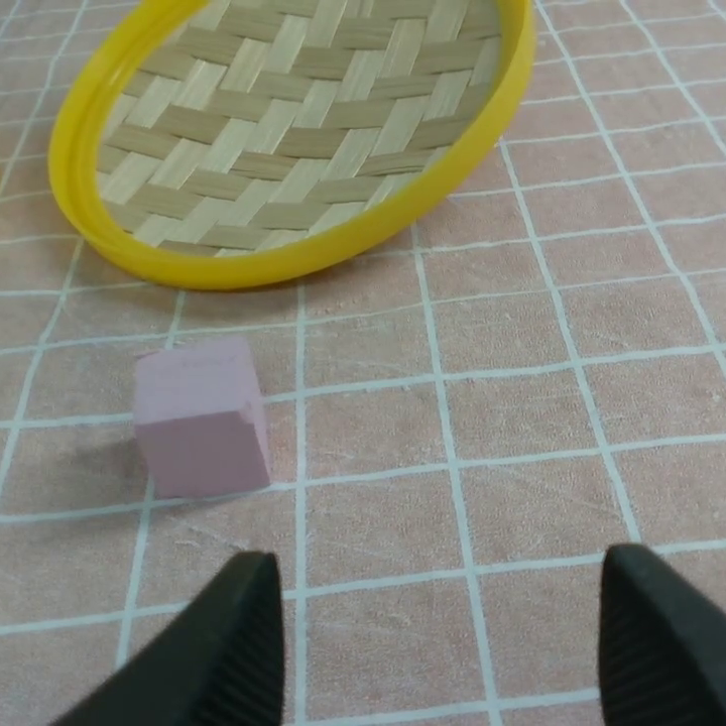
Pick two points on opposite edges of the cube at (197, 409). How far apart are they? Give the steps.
True span ≈ 4.9 cm
Endpoints: (187, 344), (212, 497)
Span in pixels = √((212 − 187)² + (497 − 344)²) = 155 px
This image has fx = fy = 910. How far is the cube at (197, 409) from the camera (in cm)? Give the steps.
Distance = focal length × true span / span in pixels = 910 × 4.9 / 155 = 28.8 cm
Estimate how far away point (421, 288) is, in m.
0.36
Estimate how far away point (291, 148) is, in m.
0.41
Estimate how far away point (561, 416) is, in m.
0.30
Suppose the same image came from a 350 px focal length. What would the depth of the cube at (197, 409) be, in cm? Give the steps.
Distance = focal length × true span / span in pixels = 350 × 4.9 / 155 = 11.1 cm
